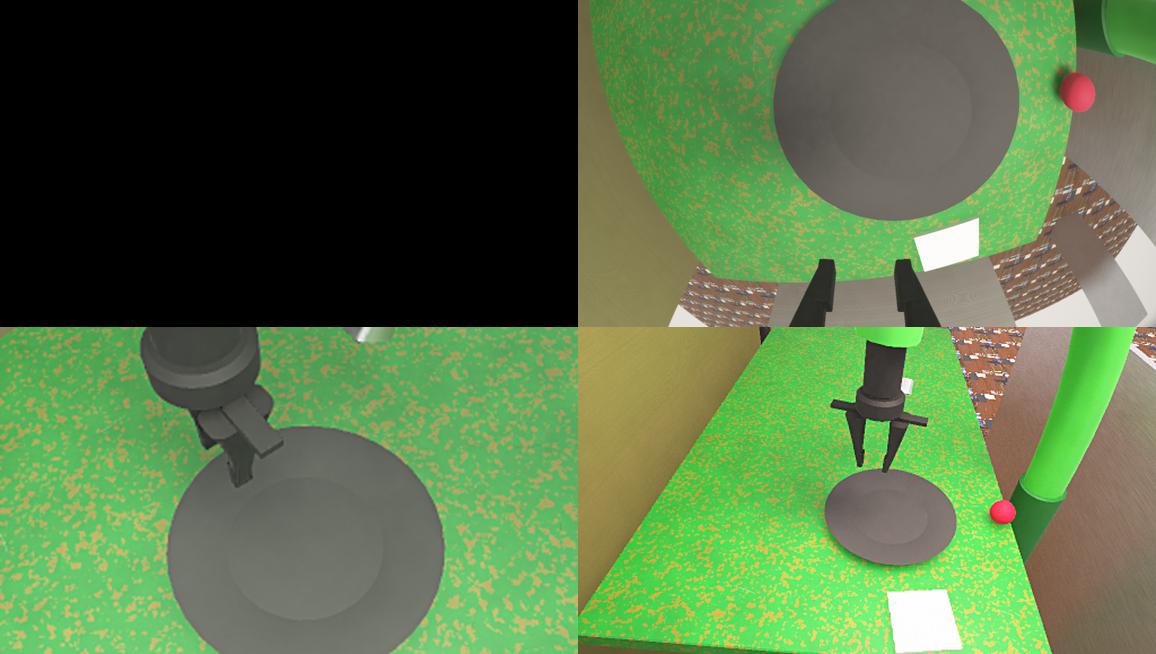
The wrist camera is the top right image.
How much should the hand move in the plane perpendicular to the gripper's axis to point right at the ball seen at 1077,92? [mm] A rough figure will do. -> Right by 210 mm and up by 89 mm
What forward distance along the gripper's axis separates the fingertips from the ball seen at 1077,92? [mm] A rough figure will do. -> 94 mm
